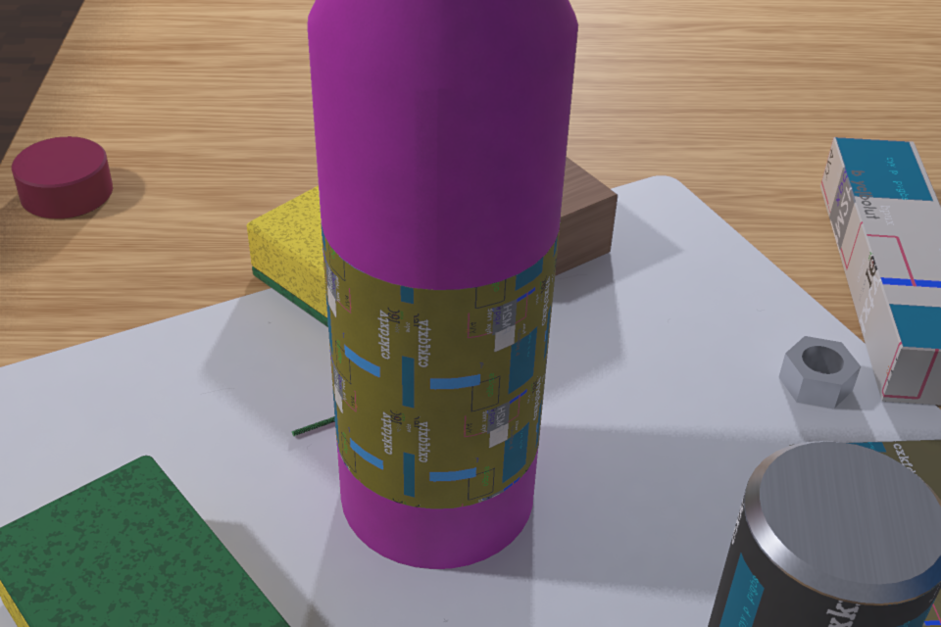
From the camera, how far is the box at [890, 260]? Reply in plain English.
Answer: The picture puts the box at [890, 260] at a depth of 0.607 meters.
Let me know whether the cylinder at [62, 177] is farther from the camera than 0.98 meters. (Y/N)
Answer: N
For this image, determine the depth of the nut at [824, 361]. Reply in plain English.
Answer: The estimated depth of the nut at [824, 361] from the camera is 0.589 meters.
